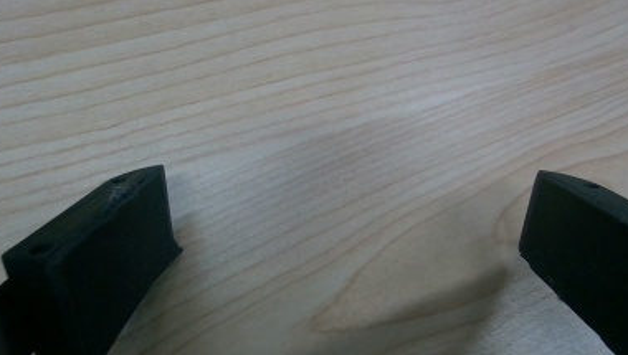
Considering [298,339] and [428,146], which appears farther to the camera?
[428,146]

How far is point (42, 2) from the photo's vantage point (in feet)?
0.435

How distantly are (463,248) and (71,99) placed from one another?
0.131 meters

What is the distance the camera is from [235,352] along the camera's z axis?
0.088 metres

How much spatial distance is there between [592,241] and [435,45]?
9.3 centimetres

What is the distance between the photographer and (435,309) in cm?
9.6

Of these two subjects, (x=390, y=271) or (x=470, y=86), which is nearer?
(x=390, y=271)

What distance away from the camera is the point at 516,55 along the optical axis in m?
0.136

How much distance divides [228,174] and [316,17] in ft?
0.241

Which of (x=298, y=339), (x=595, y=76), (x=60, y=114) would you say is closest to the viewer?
(x=298, y=339)

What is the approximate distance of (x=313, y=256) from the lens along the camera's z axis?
0.099 metres

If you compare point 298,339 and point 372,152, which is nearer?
point 298,339

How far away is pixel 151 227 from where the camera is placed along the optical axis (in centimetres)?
7.7

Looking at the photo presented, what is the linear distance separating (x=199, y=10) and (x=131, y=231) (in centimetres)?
10.0

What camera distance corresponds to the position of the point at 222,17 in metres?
0.135

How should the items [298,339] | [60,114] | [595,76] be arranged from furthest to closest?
[595,76]
[60,114]
[298,339]

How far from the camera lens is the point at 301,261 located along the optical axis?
99mm

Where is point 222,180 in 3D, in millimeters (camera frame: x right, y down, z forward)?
(-27, 1, 107)

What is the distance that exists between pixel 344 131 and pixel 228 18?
0.065m

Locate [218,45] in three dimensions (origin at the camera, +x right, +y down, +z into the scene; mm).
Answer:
(-35, -48, 129)

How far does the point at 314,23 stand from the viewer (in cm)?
13.7

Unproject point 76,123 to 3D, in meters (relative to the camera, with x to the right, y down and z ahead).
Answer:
(-0.075, -0.017, 0.112)

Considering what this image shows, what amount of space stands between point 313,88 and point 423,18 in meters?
0.058
